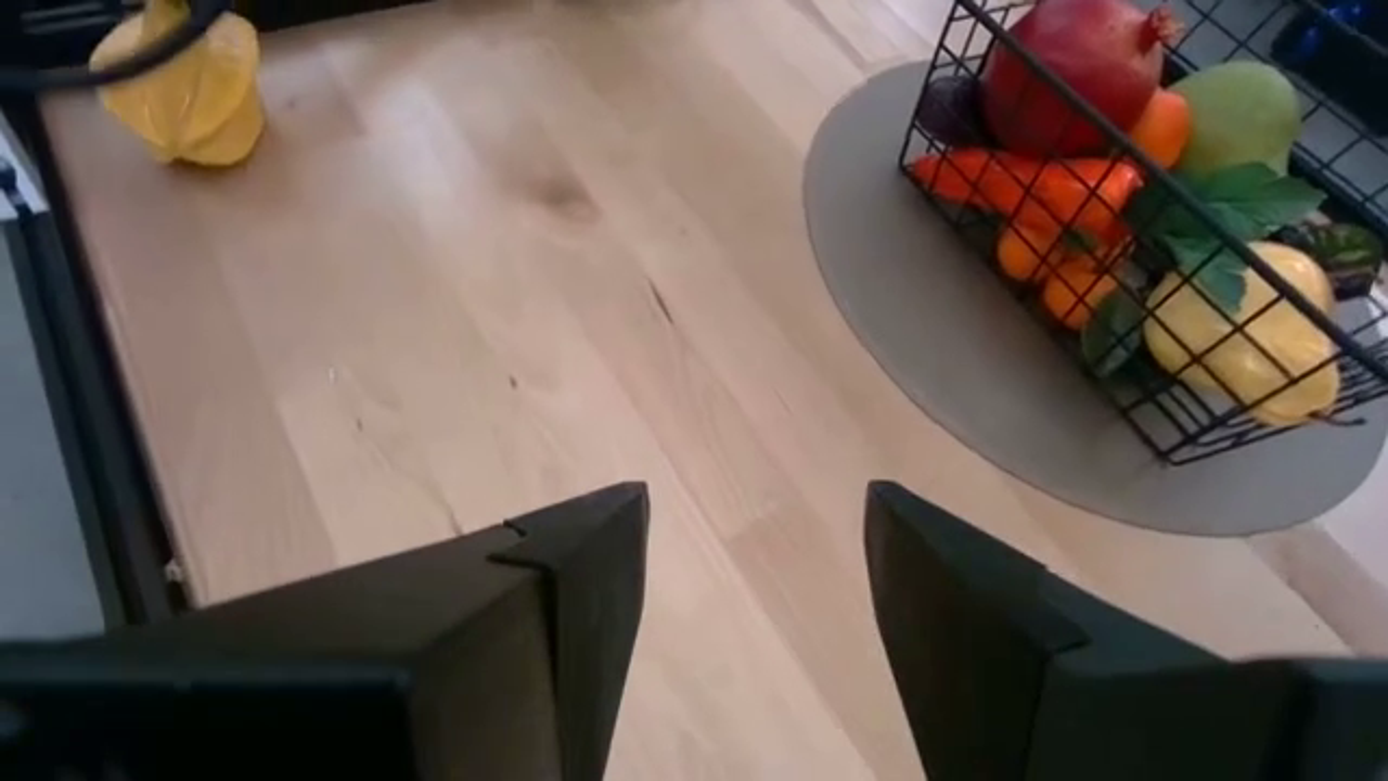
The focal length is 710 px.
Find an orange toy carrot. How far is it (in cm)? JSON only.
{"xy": [994, 181], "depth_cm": 38.5}
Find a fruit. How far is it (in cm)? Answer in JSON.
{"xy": [1241, 94], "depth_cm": 37.5}
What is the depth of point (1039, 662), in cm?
5.8
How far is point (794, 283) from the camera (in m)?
0.39
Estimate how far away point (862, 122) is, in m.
0.47
